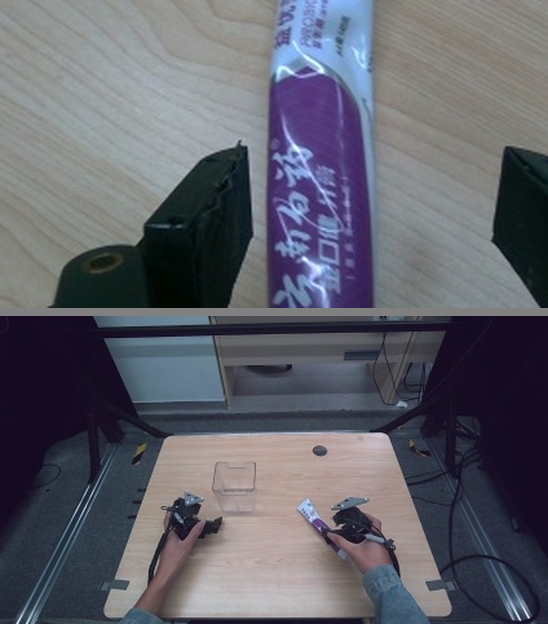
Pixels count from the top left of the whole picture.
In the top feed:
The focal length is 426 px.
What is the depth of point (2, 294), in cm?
13.4
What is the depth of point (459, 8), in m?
0.184
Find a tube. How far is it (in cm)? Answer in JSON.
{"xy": [320, 207], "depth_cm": 12.6}
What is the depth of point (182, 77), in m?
0.165
